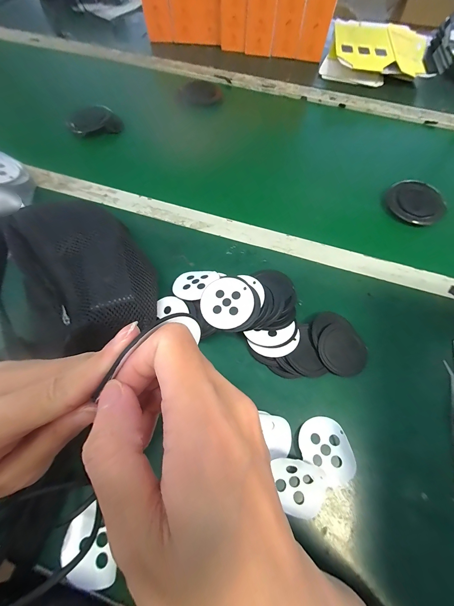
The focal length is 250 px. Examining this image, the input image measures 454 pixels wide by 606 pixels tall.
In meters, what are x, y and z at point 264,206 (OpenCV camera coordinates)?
(0.121, -0.310, 0.797)

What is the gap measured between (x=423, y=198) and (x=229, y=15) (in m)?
0.605

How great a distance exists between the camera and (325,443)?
0.852ft

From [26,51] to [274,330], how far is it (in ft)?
3.047

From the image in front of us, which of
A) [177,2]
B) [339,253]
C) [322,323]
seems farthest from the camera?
[177,2]

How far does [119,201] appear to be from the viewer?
15.78 inches

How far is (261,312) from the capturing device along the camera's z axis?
286 millimetres

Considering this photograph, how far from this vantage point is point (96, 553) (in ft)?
0.713

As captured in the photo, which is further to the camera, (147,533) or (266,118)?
(266,118)

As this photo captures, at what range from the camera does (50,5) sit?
69.1cm

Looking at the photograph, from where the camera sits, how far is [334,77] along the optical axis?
22.77 inches

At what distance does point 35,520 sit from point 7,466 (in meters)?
0.172

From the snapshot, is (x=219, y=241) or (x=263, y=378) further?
(x=219, y=241)

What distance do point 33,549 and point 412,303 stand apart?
48.4cm

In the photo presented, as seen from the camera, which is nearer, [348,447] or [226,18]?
[348,447]

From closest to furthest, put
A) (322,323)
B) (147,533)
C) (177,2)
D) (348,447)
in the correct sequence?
(147,533), (348,447), (322,323), (177,2)

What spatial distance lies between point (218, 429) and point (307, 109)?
71.6 cm

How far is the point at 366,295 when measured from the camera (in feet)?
1.116

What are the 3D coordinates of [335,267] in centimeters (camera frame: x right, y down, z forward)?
(15.5, -5.0, 35.4)

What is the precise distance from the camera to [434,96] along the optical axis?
1.864 feet

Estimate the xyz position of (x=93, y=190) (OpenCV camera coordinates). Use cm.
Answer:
(-21.9, -18.6, 40.9)

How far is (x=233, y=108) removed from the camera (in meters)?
0.590

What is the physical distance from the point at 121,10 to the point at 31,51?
0.284m
